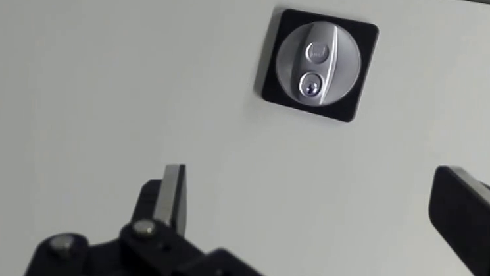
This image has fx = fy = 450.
Imagine wiping the image blank with a sideways stroke beginning at the right border. Does the square black backplate vanish ahead of the centre point? -> yes
With x increasing rightward, is the step dx from the round silver lock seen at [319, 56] to the image centre positive? -> no
Imagine wiping the image blank with a sideways stroke beginning at the right border. Does the round silver lock vanish ahead of the centre point? -> yes
